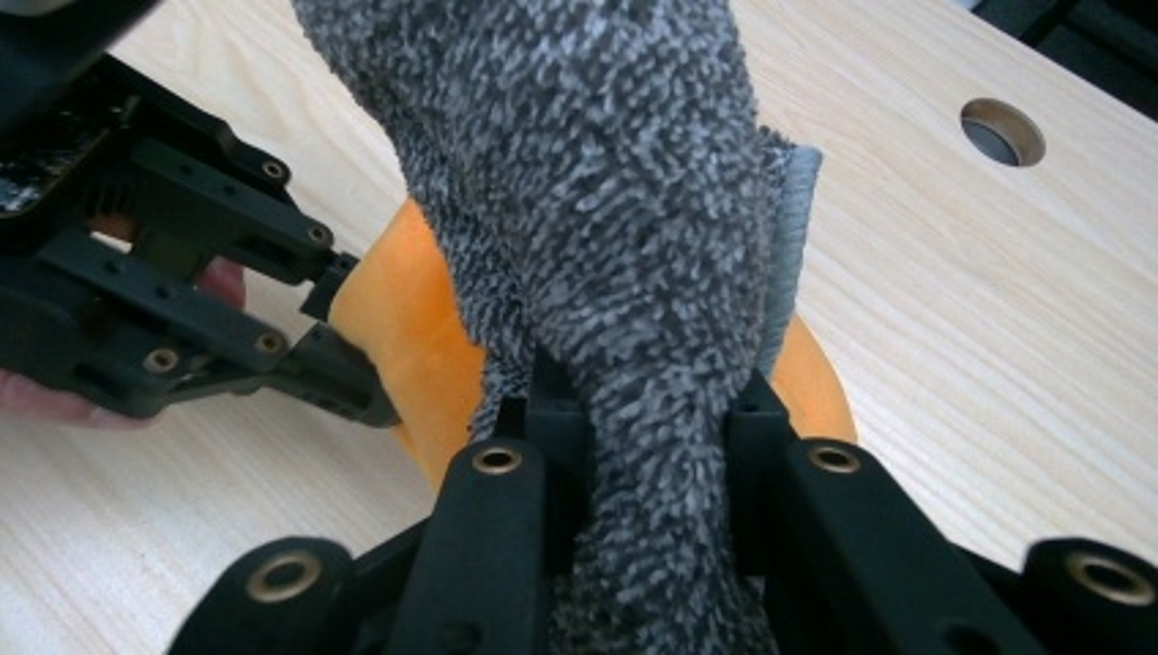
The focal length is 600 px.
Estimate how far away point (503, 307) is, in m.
0.091
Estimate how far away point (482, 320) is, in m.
0.093
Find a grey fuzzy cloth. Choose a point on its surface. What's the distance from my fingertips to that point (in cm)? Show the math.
Where the fingertips would meet: pixel (624, 361), depth ≈ 11.2 cm
Grey fuzzy cloth: pixel (613, 197), depth ≈ 7.2 cm
Forward = object depth − fingertip depth = 7.2 − 11.2 = -4.0 cm
Right of the fingertips ≈ -0.5 cm
Down from the fingertips ≈ -2.2 cm
Total distance = √(forward² + right² + down²) = √((-4.0)² + (-0.5)² + (-2.2)²) = 4.6 cm
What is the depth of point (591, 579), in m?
0.077
